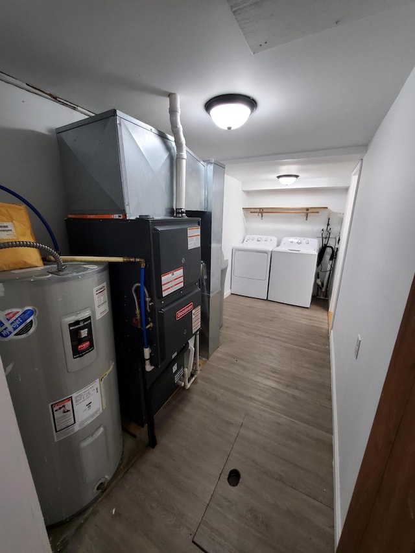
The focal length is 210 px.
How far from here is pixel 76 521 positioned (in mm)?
1057

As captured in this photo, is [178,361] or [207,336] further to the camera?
[207,336]

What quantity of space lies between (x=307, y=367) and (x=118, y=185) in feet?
7.79

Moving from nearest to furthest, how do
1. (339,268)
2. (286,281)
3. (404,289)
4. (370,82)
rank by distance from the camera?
(404,289), (370,82), (339,268), (286,281)

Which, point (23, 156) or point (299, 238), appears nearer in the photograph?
point (23, 156)

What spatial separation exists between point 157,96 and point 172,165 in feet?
1.32

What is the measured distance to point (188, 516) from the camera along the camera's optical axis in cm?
108

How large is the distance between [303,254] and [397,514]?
3356mm

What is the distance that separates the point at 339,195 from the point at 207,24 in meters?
3.84

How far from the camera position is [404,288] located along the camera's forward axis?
29.6 inches

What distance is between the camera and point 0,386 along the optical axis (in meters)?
0.53

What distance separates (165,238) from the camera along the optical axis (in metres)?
1.18

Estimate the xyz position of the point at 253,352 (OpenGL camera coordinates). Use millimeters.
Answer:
(534, -894, -2418)

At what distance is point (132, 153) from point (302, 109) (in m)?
1.22

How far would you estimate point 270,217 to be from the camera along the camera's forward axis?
4406 mm

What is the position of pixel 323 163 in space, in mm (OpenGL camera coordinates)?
(1446, 1417, -2586)

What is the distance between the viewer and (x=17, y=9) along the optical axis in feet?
2.46

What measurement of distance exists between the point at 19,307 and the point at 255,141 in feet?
7.44

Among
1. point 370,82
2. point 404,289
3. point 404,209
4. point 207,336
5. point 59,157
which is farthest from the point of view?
point 207,336

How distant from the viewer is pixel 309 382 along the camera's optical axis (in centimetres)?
199

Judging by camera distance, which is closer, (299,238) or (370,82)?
(370,82)

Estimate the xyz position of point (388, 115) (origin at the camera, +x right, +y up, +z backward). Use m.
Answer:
(1.23, 1.09, -1.40)

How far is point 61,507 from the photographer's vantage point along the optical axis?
3.32 ft
